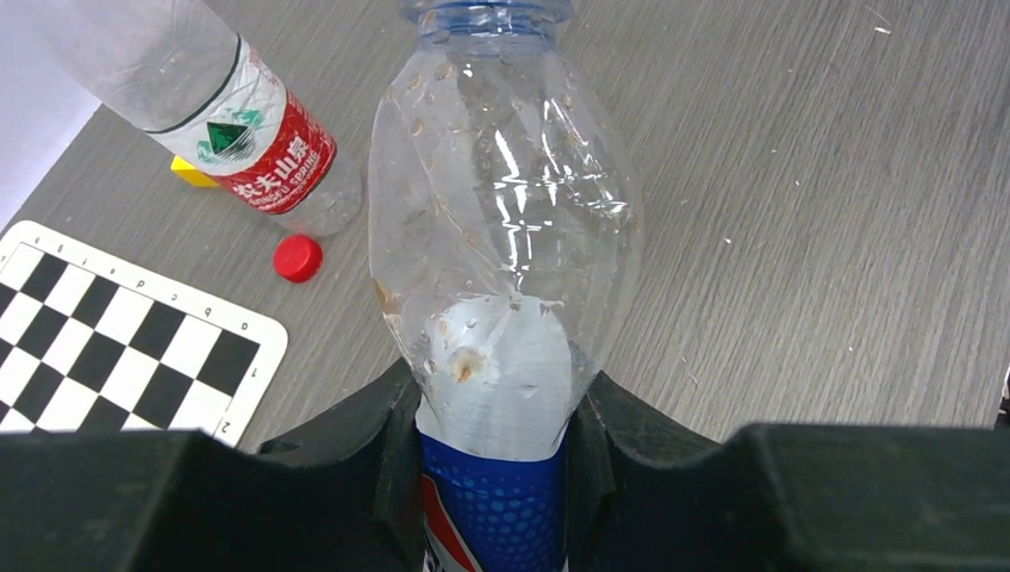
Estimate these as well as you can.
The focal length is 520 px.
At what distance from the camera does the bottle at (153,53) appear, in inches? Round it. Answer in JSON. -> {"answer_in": 8}
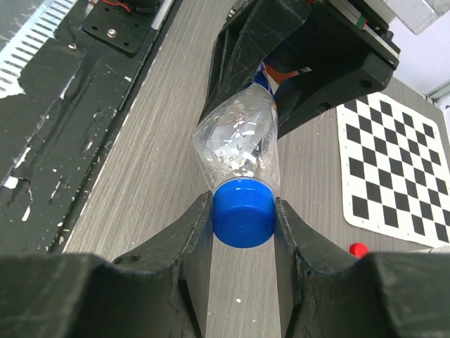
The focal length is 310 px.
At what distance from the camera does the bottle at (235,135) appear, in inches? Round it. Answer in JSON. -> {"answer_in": 7}
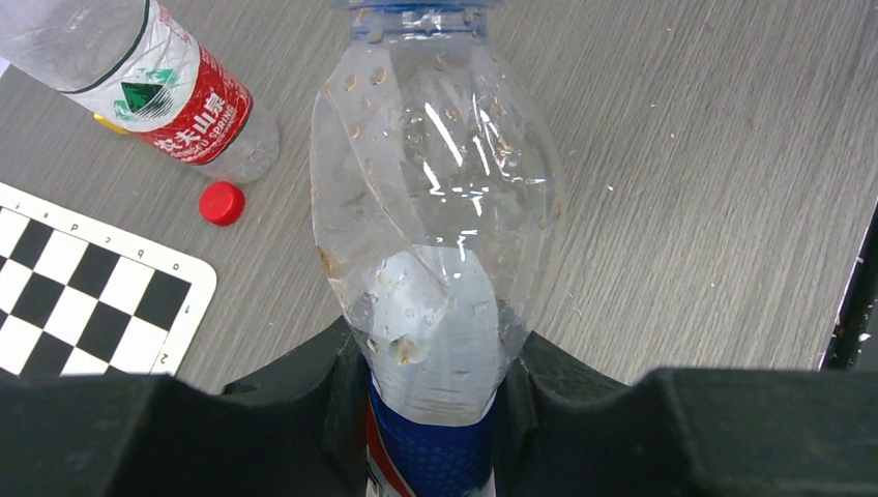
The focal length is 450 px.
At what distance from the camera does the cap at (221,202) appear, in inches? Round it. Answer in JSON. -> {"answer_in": 13}
